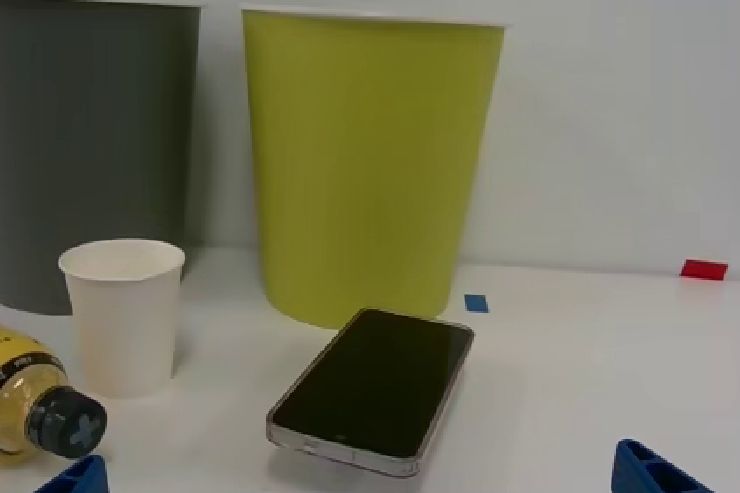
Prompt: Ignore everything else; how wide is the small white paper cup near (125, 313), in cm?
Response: 6.1 cm.

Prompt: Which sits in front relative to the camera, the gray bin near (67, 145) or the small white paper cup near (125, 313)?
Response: The small white paper cup.

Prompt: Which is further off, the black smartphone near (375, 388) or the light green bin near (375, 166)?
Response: The light green bin.

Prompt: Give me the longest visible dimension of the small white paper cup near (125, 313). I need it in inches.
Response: 3.9 in.

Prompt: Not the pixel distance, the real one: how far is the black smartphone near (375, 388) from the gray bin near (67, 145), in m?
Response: 0.270 m.

